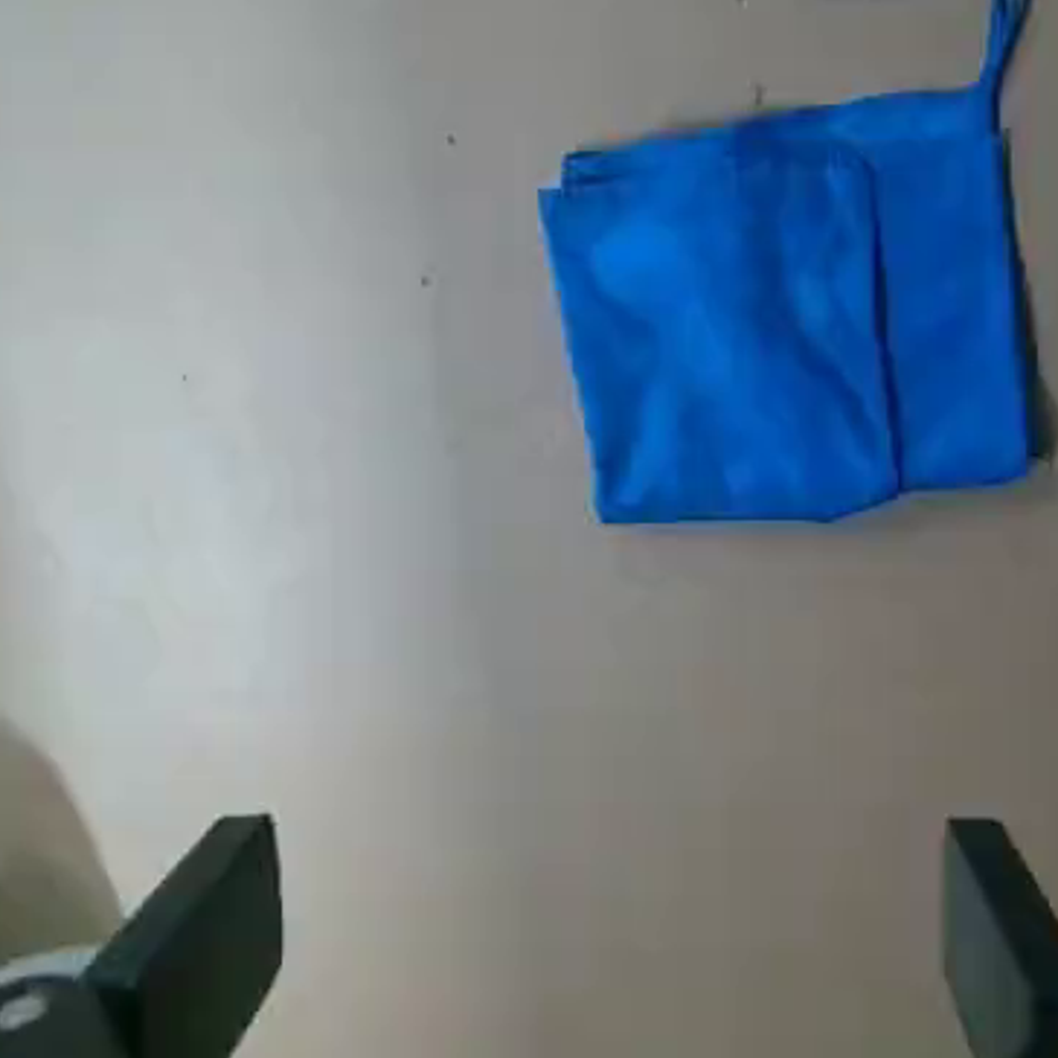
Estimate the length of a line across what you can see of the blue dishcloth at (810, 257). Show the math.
Real span ≈ 17.1 cm
Edges: (558, 305), (1012, 219)
Span in pixels = √((1012 - 558)² + (305 - 219)²) = 462 px
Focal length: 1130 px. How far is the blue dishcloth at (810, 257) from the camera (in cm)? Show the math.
Distance from the camera = focal length · real span / span in pixels = 1130 · 17.1 / 462 = 41.8 cm
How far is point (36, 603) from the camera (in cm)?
51.1
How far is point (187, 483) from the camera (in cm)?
48.4
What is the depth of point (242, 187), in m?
0.447
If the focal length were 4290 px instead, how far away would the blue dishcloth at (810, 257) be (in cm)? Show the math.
Distance from the camera = focal length · real span / span in pixels = 4290 · 17.1 / 462 = 158.8 cm
